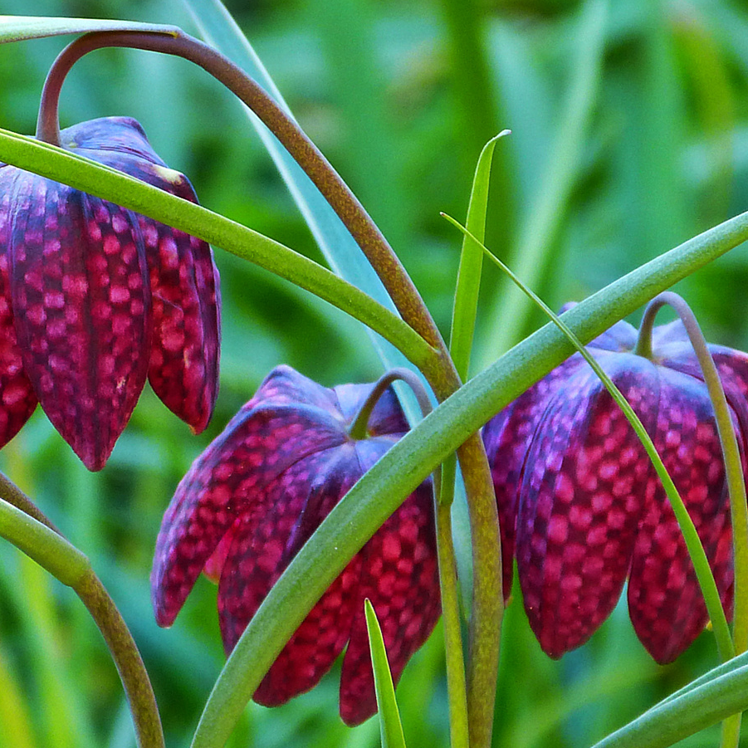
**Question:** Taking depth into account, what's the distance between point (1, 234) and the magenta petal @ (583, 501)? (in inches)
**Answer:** 2.9 inches

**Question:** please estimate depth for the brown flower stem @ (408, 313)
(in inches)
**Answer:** 9.3 inches

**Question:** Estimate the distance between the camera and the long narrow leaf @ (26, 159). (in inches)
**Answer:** 8.3 inches

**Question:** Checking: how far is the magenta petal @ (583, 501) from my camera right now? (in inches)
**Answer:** 9.5 inches

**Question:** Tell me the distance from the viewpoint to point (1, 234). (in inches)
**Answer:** 8.9 inches

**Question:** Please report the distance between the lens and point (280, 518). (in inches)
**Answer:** 9.7 inches

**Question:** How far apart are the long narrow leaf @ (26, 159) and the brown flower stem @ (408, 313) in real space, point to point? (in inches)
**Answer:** 2.0 inches

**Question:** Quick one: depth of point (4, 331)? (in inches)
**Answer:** 9.0 inches

